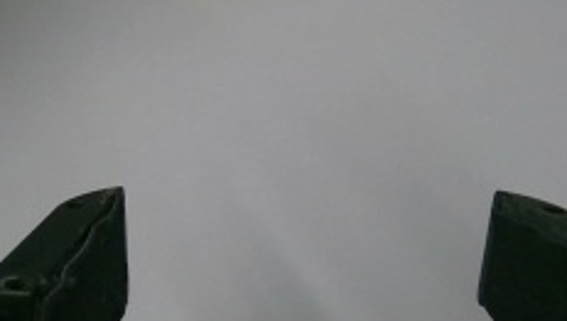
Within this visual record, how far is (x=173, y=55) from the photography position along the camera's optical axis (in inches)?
10.93

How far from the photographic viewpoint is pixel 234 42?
277 mm

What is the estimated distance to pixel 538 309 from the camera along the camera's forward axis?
0.286ft

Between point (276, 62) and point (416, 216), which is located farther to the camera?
point (276, 62)

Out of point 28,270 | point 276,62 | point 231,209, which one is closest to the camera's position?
point 28,270

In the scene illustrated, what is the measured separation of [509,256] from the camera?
0.095 meters

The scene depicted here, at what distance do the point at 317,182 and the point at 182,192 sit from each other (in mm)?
56

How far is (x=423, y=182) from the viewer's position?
0.688ft

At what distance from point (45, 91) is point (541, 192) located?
0.769ft

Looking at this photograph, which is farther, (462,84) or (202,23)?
(202,23)

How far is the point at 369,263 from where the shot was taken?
190 mm

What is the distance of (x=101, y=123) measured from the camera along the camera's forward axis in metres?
0.252

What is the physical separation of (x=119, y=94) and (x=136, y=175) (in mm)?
56

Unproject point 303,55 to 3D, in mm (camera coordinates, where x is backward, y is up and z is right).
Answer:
(-265, 52, 9)

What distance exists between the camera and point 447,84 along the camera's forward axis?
24.1 centimetres

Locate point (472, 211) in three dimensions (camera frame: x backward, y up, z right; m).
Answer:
(-0.199, -0.019, 0.069)

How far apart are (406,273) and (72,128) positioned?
0.551ft

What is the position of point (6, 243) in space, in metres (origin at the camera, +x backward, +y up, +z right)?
(-0.214, -0.035, -0.116)

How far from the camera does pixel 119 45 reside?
289mm

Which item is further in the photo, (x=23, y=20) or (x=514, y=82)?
(x=23, y=20)

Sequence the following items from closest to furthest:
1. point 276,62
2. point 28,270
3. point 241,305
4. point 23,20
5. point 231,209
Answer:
point 28,270
point 241,305
point 231,209
point 276,62
point 23,20

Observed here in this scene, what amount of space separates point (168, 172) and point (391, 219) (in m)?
0.095

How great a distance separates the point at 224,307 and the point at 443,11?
183 millimetres
